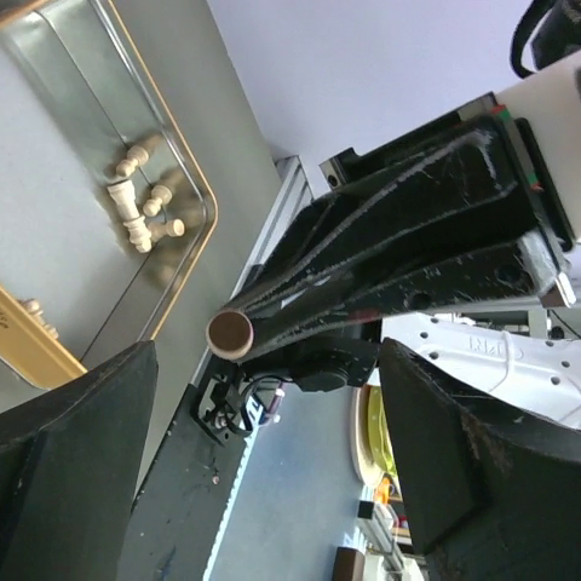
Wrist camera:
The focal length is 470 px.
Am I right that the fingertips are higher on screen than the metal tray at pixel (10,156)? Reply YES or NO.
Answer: NO
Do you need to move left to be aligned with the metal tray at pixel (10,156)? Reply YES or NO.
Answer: YES
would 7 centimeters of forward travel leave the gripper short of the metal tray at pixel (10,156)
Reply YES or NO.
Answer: YES
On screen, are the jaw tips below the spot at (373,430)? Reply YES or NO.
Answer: NO
